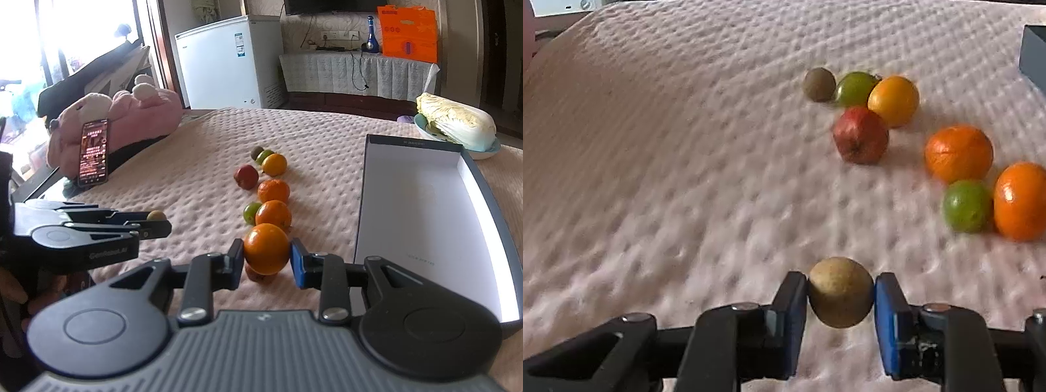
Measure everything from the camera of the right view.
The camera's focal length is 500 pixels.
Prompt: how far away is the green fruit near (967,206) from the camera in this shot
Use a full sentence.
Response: From the lens, the green fruit near (967,206) is about 246 mm away.

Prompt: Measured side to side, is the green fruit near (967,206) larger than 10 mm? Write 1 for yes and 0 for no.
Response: 1

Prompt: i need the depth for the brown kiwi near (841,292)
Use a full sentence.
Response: Looking through the camera, the brown kiwi near (841,292) is about 146 mm away.

